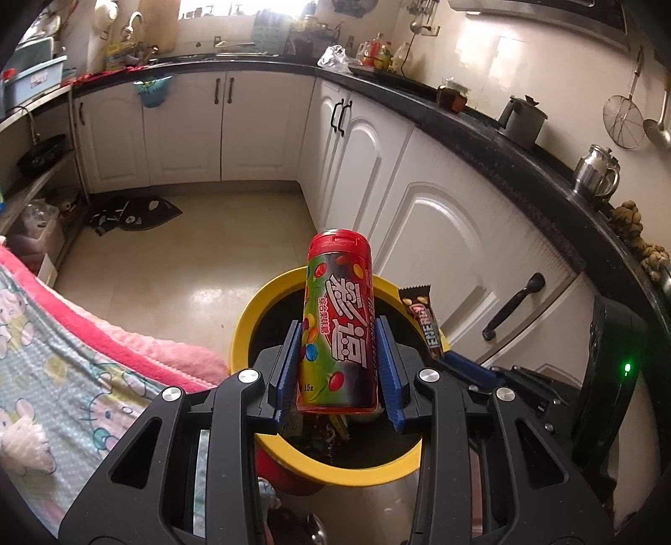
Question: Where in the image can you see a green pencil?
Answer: not in view

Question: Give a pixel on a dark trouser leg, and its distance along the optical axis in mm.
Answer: no dark trouser leg in view

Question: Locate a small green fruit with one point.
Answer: can't see any small green fruit

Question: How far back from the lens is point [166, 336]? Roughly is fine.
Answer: around 718 mm

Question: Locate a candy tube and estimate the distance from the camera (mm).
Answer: [338, 323], 106 mm

